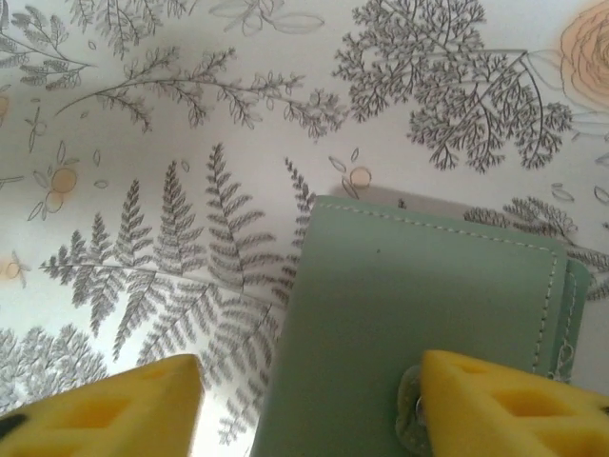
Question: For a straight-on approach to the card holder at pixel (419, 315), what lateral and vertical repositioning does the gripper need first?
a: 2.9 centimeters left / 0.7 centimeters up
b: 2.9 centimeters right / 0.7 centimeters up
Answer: b

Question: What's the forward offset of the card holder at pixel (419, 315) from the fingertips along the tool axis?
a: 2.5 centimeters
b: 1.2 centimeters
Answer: b

